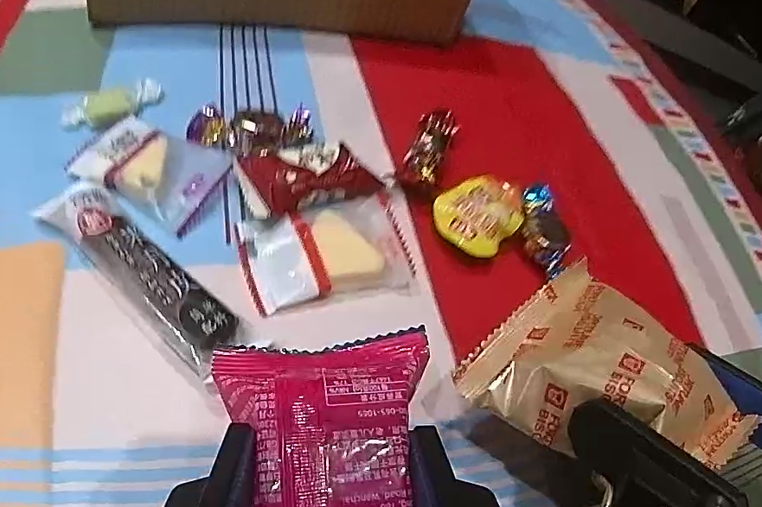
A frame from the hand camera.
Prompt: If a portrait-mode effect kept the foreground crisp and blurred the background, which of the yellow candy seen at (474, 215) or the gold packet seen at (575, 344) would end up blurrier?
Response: The yellow candy

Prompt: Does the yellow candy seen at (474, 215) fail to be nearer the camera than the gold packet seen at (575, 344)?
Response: Yes

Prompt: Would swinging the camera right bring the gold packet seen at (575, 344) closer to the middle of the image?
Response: Yes

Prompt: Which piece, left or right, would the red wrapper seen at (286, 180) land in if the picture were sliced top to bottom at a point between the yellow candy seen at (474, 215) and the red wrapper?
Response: Left

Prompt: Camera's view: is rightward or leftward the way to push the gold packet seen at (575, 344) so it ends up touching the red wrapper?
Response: Leftward

